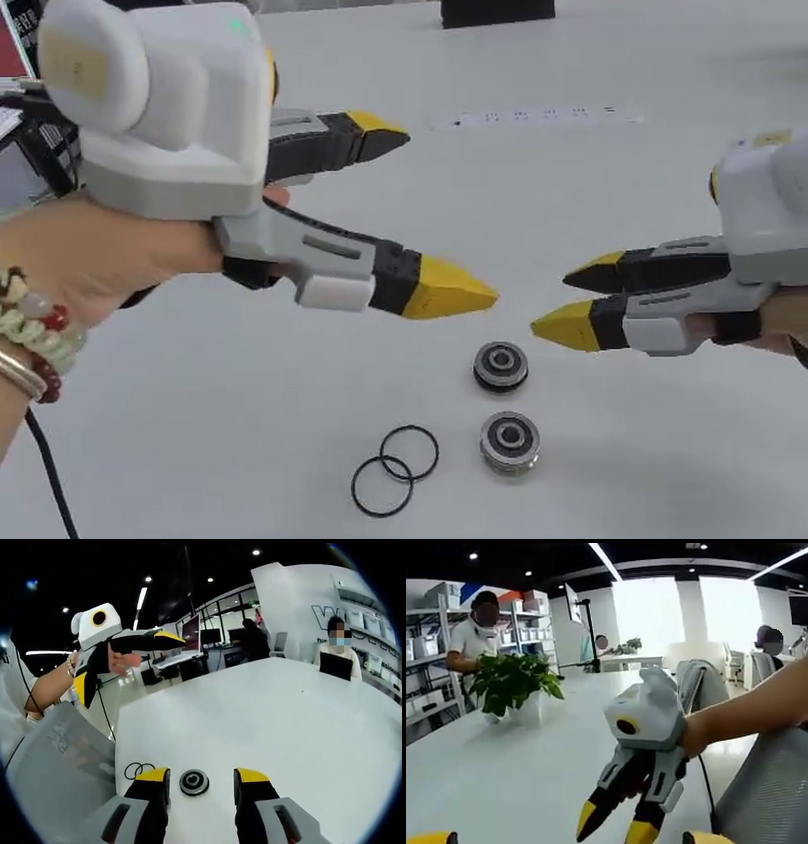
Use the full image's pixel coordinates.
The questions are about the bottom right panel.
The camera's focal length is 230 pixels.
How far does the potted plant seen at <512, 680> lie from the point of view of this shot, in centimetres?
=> Its depth is about 76.6 centimetres.
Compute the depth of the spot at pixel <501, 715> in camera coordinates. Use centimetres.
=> About 79.6 centimetres.
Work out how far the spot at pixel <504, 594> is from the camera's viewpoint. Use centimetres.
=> I'd say 404.3 centimetres.
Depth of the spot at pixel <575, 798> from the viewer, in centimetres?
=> Estimated at 39.5 centimetres.
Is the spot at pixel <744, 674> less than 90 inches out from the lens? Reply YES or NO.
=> NO
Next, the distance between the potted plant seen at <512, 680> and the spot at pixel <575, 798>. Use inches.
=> They're about 20.8 inches apart.
